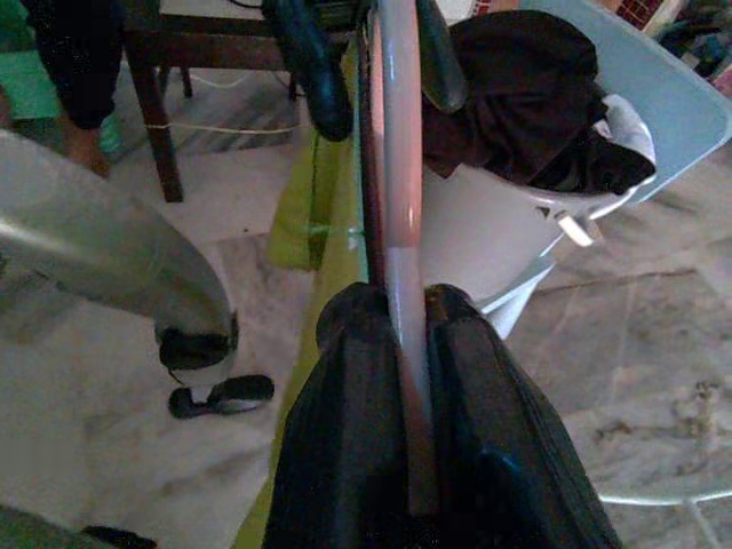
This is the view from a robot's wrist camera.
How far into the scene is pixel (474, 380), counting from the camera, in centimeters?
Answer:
6.5 centimeters or so.
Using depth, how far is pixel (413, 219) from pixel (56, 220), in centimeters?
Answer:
roughly 35.1 centimeters
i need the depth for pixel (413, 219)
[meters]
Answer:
About 0.079 meters.
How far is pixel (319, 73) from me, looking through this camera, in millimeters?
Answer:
I'd estimate 185 millimeters.
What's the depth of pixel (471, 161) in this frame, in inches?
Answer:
Its depth is about 20.0 inches.
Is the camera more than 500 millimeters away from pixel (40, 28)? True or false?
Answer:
True
